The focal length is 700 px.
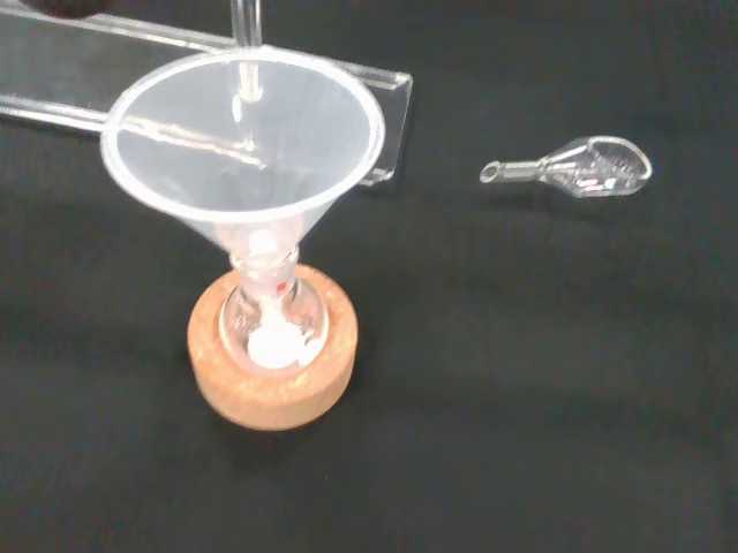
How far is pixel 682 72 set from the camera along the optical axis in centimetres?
52.6

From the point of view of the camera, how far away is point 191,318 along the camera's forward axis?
33.4cm

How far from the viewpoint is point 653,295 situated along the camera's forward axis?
15.83 inches

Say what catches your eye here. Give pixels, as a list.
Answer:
- cork ring [271, 400]

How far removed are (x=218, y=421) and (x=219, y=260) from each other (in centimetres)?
9.4

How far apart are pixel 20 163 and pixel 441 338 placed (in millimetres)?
263

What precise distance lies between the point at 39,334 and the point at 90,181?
103 mm

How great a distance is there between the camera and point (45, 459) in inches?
12.42

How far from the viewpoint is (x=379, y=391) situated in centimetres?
35.0

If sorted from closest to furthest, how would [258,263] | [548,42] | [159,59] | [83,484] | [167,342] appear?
[258,263]
[83,484]
[167,342]
[159,59]
[548,42]

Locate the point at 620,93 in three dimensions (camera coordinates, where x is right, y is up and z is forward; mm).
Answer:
(176, 131, 504)

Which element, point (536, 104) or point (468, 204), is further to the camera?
point (536, 104)

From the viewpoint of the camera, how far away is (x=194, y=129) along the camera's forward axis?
0.263 meters

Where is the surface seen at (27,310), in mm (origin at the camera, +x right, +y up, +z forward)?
(-173, -17, 357)

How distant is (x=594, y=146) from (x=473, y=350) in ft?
0.535

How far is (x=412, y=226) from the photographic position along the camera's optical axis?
1.358 feet

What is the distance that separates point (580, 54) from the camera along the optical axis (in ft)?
1.723

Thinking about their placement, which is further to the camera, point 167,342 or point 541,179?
point 541,179
